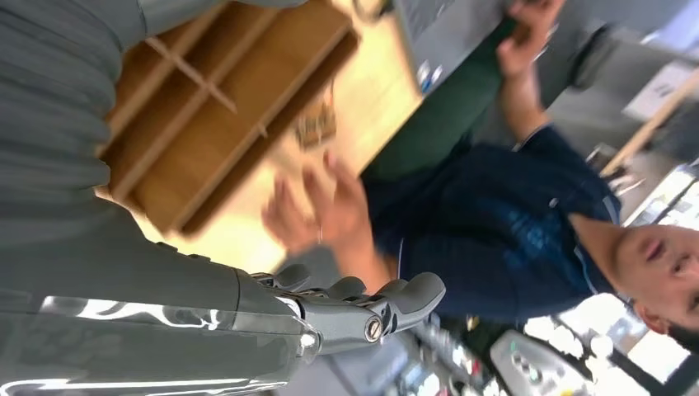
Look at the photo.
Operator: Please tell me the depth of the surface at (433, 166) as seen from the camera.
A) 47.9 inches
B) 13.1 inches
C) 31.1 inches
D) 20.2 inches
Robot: C
